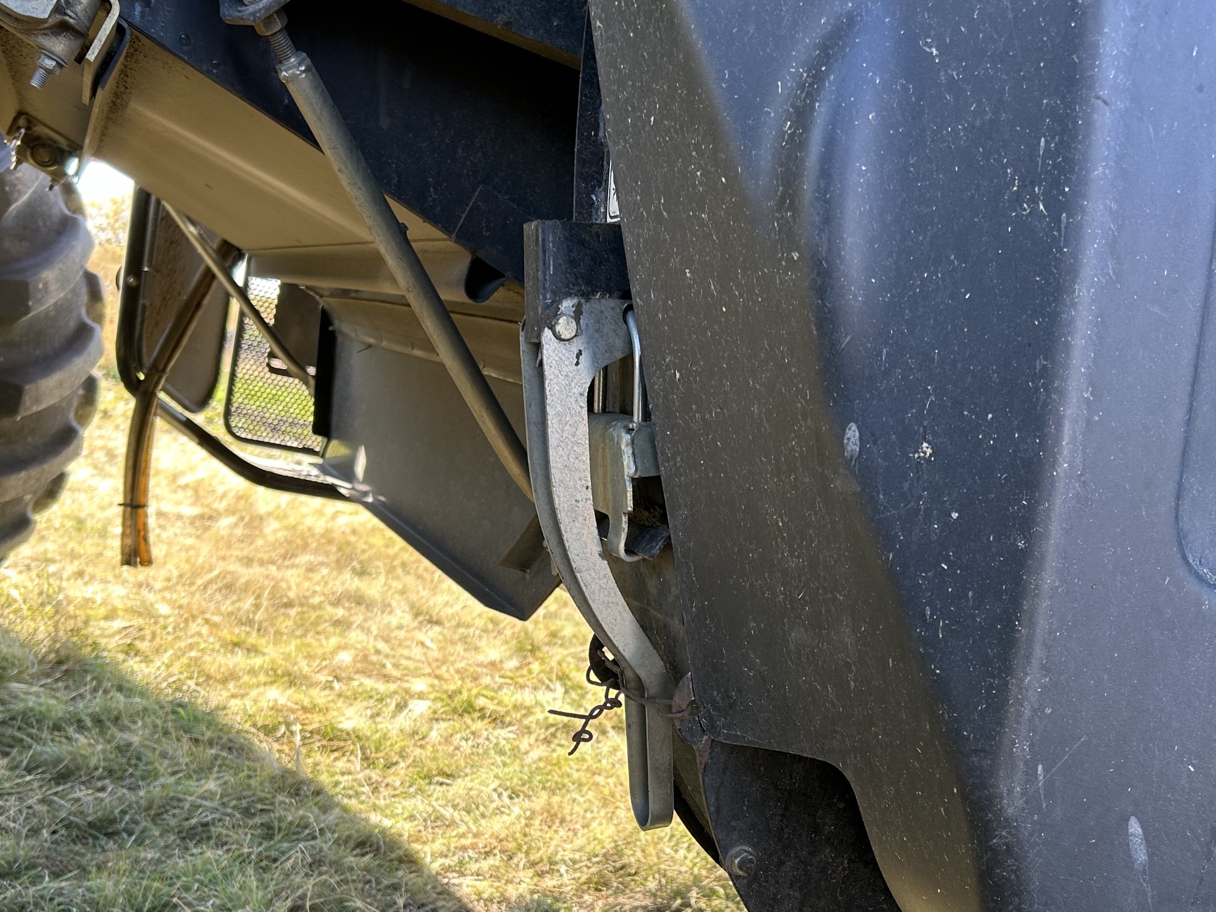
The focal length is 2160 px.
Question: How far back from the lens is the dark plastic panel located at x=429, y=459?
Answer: 4.51 meters

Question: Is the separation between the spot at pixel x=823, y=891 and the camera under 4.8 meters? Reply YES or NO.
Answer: YES

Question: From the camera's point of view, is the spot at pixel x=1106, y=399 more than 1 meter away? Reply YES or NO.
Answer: YES

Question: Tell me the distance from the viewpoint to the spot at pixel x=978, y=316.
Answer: 2.46 meters

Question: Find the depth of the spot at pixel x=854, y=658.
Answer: 2.59 meters

